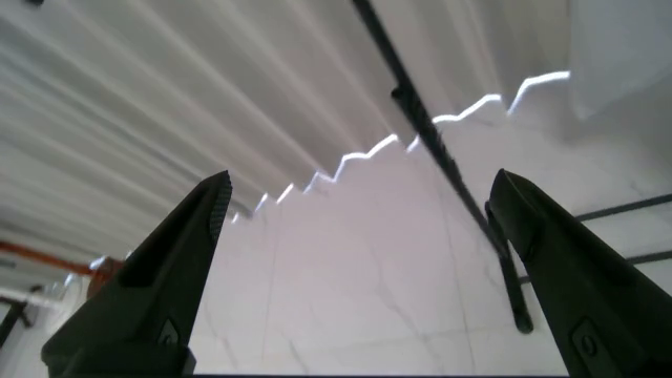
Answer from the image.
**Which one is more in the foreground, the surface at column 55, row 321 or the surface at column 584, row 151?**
surface at column 584, row 151

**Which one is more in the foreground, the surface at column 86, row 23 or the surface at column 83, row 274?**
surface at column 86, row 23

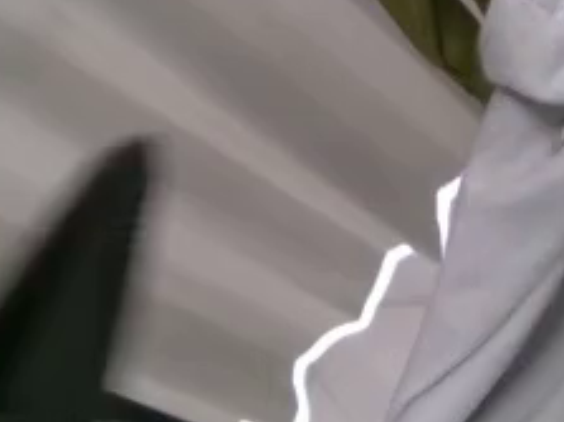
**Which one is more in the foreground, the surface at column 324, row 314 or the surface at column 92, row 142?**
surface at column 92, row 142

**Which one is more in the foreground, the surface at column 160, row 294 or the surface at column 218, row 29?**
surface at column 218, row 29

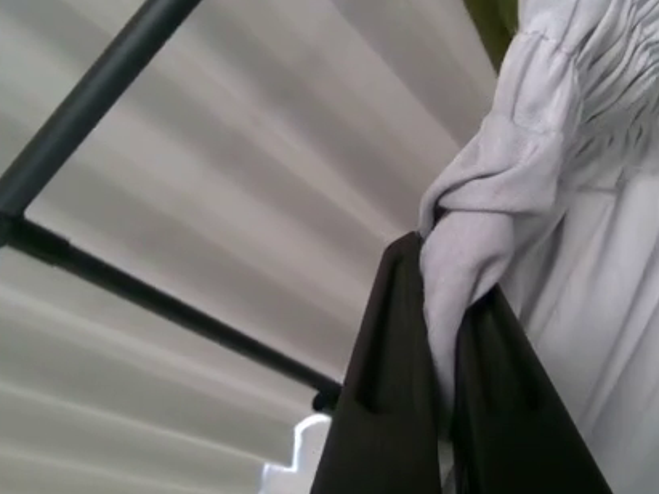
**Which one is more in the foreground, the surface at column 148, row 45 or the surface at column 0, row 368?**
surface at column 148, row 45

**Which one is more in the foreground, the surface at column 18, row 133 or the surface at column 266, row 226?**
surface at column 18, row 133

